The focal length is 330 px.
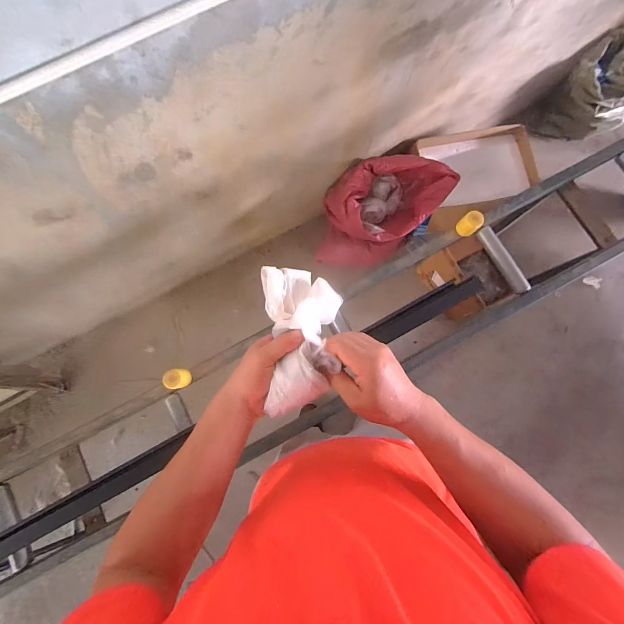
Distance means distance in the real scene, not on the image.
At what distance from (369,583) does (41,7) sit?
0.834 metres

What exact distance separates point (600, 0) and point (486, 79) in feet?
1.475

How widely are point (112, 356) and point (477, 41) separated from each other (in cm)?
195.4

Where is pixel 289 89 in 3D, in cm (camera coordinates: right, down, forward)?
(-6.0, -58.5, 85.7)

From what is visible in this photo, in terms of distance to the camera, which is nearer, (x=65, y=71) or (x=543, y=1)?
(x=65, y=71)

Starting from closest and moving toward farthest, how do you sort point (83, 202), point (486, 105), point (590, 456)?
point (83, 202) < point (590, 456) < point (486, 105)

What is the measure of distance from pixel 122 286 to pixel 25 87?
0.867 meters

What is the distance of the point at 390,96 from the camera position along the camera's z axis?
1.096m

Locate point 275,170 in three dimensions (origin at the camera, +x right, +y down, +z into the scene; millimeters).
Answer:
(-131, -504, 1165)

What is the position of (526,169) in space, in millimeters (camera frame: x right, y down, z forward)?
(937, -624, 1425)

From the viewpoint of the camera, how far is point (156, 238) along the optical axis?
3.793 feet

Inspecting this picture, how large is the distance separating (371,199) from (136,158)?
77.9 centimetres

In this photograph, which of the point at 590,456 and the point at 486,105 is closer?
the point at 590,456

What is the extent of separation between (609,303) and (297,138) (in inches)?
67.10

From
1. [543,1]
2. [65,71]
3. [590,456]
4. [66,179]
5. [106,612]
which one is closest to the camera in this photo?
[106,612]

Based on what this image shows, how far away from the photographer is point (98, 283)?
1273mm

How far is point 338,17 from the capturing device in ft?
2.428

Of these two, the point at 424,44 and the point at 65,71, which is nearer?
the point at 65,71

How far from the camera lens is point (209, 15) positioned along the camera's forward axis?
60.7cm

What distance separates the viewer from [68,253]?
3.419 feet

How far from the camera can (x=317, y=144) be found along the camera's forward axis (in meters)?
1.155

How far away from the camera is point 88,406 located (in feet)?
5.192

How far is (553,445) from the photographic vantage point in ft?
4.784
